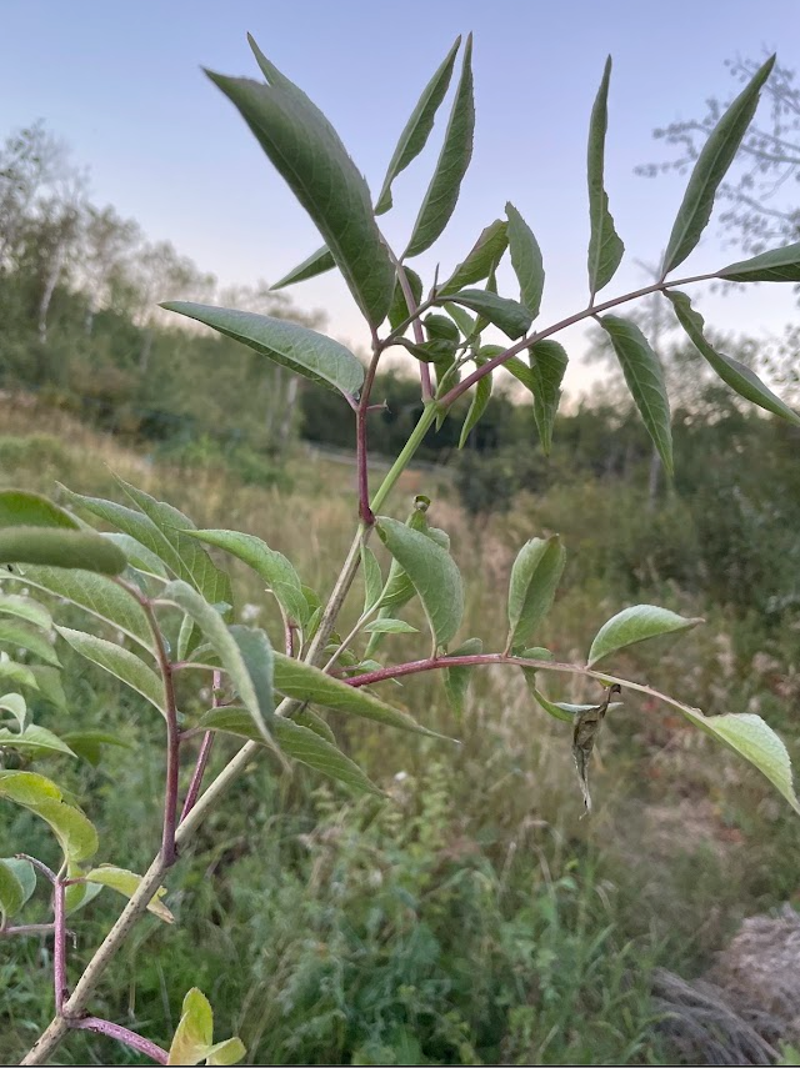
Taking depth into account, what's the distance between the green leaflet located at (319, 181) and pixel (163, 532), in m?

0.141 meters.

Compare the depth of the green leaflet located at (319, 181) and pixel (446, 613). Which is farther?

Pixel (446, 613).

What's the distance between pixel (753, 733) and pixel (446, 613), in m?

0.114 meters.

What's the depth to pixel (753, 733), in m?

0.340 meters.

